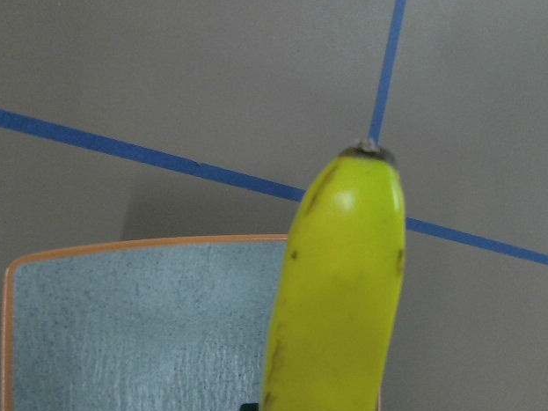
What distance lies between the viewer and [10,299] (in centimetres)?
18.5

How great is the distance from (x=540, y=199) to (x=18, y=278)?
1.487ft

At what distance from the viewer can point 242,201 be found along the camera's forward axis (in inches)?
11.56

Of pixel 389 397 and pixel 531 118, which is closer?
pixel 389 397

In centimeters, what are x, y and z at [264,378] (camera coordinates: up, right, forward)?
(-5.3, -0.3, 12.6)

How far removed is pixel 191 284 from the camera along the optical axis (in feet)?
0.757

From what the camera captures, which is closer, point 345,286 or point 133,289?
point 345,286

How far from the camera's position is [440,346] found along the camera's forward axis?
37.1 centimetres

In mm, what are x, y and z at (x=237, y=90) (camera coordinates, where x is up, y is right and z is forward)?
(82, -26, 289)

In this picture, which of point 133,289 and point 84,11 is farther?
point 84,11

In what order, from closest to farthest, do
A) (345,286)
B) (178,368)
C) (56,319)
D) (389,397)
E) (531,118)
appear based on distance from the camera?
(345,286) < (56,319) < (178,368) < (389,397) < (531,118)

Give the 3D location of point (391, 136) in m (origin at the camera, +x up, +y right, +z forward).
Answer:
(0.057, 0.099, 0.341)

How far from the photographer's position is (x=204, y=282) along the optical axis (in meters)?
0.233

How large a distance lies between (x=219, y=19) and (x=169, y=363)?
0.226 meters

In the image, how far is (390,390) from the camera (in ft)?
1.153

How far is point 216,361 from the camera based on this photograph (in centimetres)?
24.4

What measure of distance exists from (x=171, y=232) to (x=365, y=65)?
0.201 metres

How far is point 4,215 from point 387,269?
223mm

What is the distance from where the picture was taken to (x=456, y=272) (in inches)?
14.80

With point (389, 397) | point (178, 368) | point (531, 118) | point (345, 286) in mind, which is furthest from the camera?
point (531, 118)

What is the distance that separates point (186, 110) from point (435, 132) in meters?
0.218

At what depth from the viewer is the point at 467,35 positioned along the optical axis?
36.9cm

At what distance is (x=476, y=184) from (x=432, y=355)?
0.531 ft
